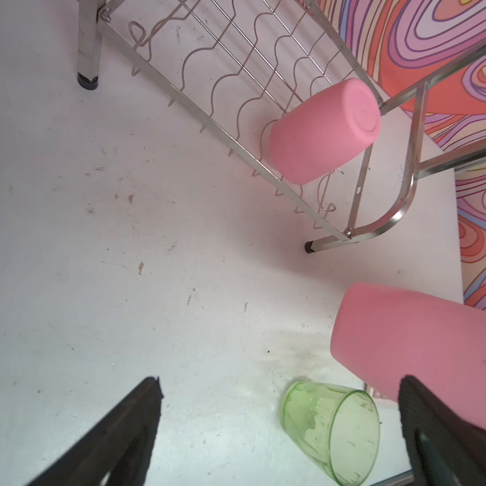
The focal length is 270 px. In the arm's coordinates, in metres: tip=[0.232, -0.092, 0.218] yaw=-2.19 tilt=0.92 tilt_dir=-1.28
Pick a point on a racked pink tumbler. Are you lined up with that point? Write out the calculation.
Racked pink tumbler: at (324, 132)
Where the gripper would land if lowered vertically: (134, 339)
Offset right in the image ≈ 0.119 m
Offset up in the image ≈ 0.178 m
Image right, in the arm's axes = (cos(yaw), sin(yaw)) = (cos(-2.19), sin(-2.19)) = (-0.580, -0.814)
Image up, in the arm's axes = (-sin(yaw), cos(yaw)) = (0.814, -0.580)
Move = offset right · image right + offset up · image up = 0.119 · (-0.580, -0.814) + 0.178 · (0.814, -0.580) = (0.076, -0.200) m
New position = tip + move = (0.232, -0.092) + (0.076, -0.200) = (0.308, -0.292) m
Length of the move = √(0.076² + (-0.200)²) = 0.214 m
Lined up (within 0.02 m)? 0.214 ≥ 0.02, so no
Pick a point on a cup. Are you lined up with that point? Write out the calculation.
Cup: at (330, 419)
Where the gripper would land if lowered vertically: (134, 339)
Offset right in the image ≈ 0.162 m
Offset up in the image ≈ -0.075 m
Image right, in the arm's axes = (cos(yaw), sin(yaw)) = (cos(-2.19), sin(-2.19)) = (-0.580, -0.814)
Image up, in the arm's axes = (-sin(yaw), cos(yaw)) = (0.814, -0.580)
Move = offset right · image right + offset up · image up = 0.162 · (-0.580, -0.814) + (-0.075) · (0.814, -0.580) = (-0.155, -0.088) m
New position = tip + move = (0.232, -0.092) + (-0.155, -0.088) = (0.077, -0.180) m
Length of the move = √((-0.155)² + (-0.088)²) = 0.178 m
Lined up (within 0.02 m)? 0.178 ≥ 0.02, so no
